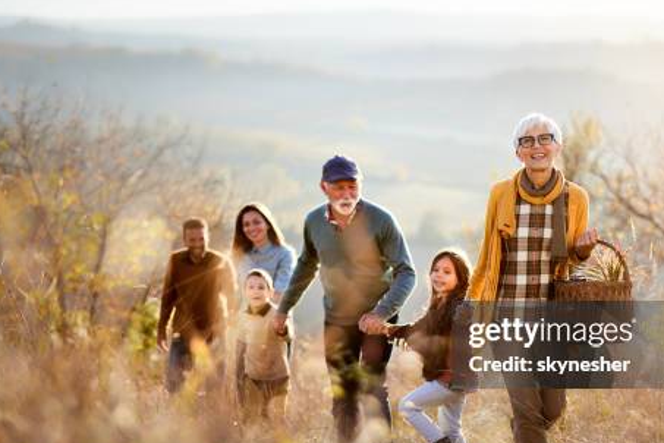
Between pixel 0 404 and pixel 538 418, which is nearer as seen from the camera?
pixel 0 404

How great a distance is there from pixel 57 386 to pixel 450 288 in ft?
8.06

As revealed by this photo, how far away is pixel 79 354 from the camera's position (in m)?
3.89

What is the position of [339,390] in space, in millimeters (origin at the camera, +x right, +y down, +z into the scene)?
(42, 982, 5425)

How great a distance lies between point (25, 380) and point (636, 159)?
33.6 metres

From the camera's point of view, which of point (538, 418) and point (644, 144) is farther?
point (644, 144)

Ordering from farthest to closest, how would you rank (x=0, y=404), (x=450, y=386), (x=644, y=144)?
(x=644, y=144), (x=450, y=386), (x=0, y=404)

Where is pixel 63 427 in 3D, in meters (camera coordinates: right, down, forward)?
(-0.88, 0.68, 3.12)

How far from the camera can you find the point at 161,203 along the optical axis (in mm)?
29139

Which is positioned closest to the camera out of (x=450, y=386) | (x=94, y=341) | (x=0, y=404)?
(x=0, y=404)

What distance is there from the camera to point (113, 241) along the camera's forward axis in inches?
1076

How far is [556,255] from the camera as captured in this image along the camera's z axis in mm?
4755

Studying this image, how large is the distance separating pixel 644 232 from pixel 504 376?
30933mm

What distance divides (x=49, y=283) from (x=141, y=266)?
26.6 meters

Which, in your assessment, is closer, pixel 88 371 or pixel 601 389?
pixel 88 371

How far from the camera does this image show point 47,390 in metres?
3.45

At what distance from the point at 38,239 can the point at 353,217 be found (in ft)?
7.47

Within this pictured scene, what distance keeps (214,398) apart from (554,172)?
2119 mm

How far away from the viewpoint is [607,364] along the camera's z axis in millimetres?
5503

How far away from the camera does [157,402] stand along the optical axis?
462 centimetres

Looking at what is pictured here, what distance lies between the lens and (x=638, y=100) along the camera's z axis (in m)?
35.8

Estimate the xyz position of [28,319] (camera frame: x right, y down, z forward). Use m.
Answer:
(-1.38, 0.44, 4.32)

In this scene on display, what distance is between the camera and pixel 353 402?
18.1 feet
